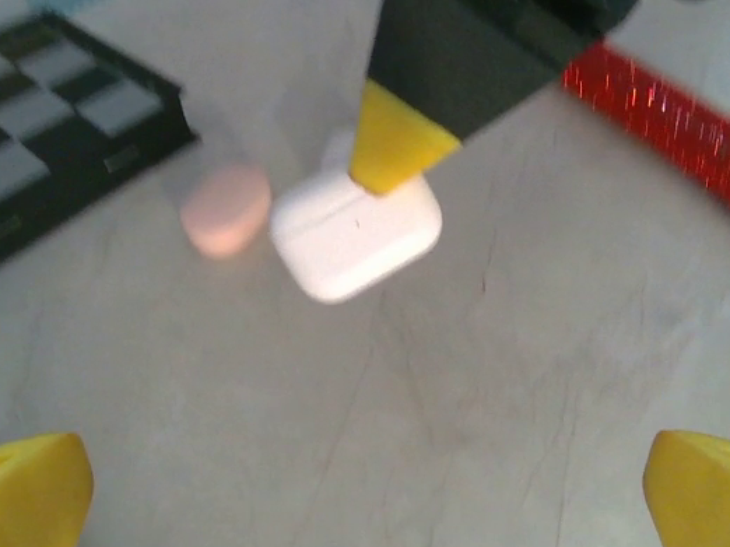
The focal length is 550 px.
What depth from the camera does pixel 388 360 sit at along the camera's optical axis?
0.902 ft

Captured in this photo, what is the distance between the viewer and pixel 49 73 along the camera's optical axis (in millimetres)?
371

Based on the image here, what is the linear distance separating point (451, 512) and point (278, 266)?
0.157 metres

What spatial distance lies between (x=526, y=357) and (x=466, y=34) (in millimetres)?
172

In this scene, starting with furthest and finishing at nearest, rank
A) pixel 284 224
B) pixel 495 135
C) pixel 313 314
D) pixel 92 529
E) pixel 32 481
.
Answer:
pixel 495 135 → pixel 313 314 → pixel 92 529 → pixel 284 224 → pixel 32 481

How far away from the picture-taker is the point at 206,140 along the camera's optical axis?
385 millimetres

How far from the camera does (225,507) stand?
0.235 metres

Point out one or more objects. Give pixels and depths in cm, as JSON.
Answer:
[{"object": "chessboard", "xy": [21, 129], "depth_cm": 33.4}, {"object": "pink case", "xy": [224, 211], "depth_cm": 30.8}]

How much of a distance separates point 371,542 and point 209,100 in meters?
0.331

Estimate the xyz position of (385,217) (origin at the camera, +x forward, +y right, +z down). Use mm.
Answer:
(189, 7, -19)

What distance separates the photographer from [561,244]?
318mm

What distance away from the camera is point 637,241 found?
31.8cm

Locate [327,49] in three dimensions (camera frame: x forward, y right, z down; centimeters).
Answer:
(45.5, -3.1, -18.8)

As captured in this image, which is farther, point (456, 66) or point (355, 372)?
point (355, 372)

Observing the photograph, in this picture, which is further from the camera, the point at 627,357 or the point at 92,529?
the point at 627,357

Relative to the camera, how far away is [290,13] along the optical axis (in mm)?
495

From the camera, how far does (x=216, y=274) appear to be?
311 mm

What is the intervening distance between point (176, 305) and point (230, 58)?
0.820ft
